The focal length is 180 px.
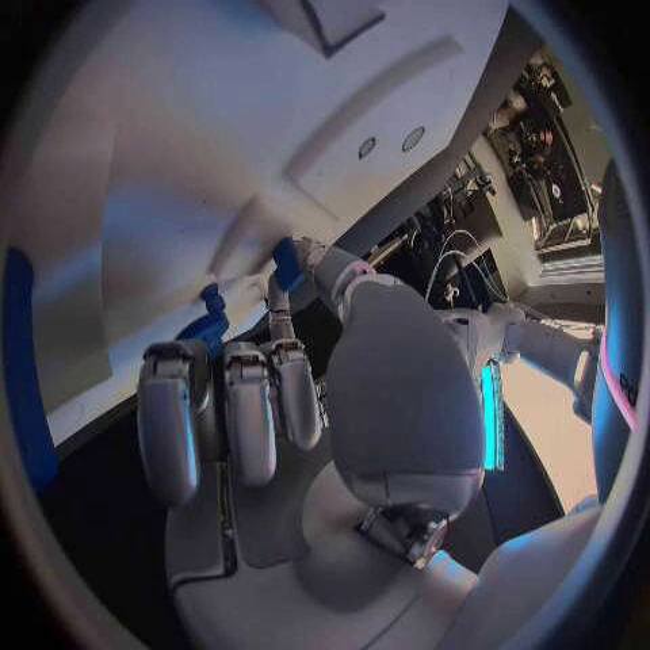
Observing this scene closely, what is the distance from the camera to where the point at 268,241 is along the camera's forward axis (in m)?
0.114

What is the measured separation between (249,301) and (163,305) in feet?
0.398

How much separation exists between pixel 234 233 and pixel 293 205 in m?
0.038

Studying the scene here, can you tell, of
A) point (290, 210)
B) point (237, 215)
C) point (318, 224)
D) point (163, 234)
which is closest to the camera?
point (163, 234)

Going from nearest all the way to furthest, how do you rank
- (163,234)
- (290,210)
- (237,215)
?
(163,234)
(237,215)
(290,210)

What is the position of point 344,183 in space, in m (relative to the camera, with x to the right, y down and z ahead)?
(0.017, -0.077, 0.110)

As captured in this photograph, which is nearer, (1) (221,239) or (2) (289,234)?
(1) (221,239)

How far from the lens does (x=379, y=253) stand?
1.433 metres

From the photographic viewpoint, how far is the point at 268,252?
0.416ft

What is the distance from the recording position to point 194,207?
58 mm

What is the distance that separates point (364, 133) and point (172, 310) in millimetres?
145

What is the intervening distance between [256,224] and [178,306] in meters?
0.071

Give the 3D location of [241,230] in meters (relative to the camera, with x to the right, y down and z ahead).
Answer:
(-0.041, -0.040, 0.086)

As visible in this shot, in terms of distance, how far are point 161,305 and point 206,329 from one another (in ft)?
0.190

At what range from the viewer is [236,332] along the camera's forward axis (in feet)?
0.904

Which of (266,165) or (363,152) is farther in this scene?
(363,152)

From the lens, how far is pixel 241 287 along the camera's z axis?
6.22 inches

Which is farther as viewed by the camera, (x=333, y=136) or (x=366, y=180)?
(x=366, y=180)

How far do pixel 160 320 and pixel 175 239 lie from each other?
0.201 ft

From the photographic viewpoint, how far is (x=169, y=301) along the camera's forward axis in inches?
3.53

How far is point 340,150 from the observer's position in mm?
78

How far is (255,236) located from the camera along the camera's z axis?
97 millimetres

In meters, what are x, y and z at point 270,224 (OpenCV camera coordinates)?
(-0.029, -0.048, 0.100)
